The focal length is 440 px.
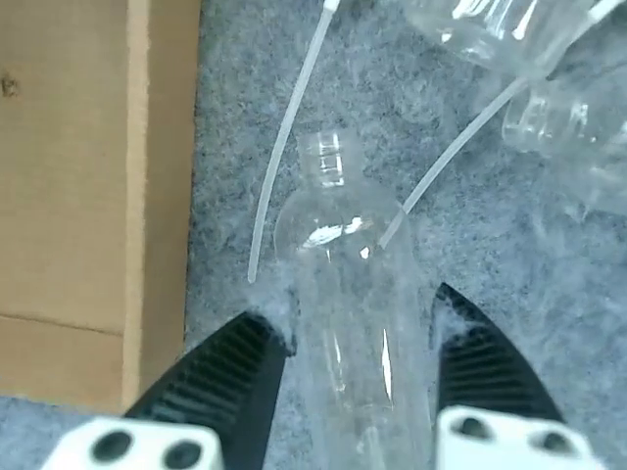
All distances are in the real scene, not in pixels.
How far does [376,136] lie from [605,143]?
0.072 m

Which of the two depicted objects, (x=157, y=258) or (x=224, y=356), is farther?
(x=157, y=258)

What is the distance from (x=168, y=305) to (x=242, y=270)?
2.9 centimetres

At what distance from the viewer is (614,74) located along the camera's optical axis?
5.33 inches

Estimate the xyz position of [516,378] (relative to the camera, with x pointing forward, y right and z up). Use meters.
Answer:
(0.090, 0.041, -0.029)

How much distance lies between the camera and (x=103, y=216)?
167 millimetres

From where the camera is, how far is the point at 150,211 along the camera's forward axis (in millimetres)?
125

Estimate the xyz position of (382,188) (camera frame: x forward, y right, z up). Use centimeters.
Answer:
(15.3, 2.4, 1.6)

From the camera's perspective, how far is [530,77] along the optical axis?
0.138m

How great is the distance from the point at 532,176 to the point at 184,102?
0.115 metres

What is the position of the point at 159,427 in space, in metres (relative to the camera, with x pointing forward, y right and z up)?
(0.079, -0.027, -0.034)

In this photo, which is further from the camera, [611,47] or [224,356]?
[611,47]

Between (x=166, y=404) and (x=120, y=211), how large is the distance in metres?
0.098

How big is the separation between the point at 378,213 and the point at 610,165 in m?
0.075

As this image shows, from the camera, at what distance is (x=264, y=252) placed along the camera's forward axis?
16.4cm

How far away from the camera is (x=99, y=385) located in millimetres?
150

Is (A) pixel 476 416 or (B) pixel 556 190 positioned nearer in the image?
(A) pixel 476 416

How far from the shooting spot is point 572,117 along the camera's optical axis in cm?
14.0

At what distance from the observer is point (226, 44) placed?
0.480 feet

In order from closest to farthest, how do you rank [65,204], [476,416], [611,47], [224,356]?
[476,416] < [224,356] < [611,47] < [65,204]

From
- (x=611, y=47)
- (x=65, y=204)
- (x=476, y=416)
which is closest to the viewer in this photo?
(x=476, y=416)

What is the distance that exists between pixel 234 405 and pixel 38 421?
162 millimetres

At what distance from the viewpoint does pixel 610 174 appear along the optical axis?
0.143 m
